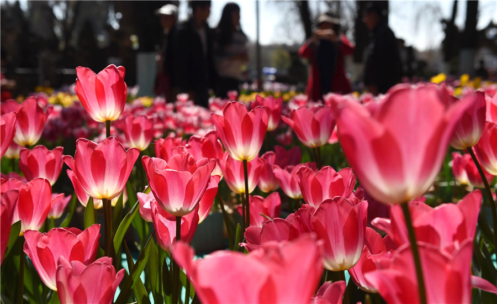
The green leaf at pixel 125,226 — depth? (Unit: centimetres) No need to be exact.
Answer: 68 centimetres, roughly.
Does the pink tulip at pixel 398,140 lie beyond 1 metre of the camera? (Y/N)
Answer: N
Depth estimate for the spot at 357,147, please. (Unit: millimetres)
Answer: Somewhere near 430 millimetres.
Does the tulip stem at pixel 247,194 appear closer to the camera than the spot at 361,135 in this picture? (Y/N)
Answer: N
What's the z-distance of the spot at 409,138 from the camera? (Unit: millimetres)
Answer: 425 millimetres.
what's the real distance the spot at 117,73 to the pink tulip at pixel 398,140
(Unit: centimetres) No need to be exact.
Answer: Roughly 36 centimetres in a straight line.
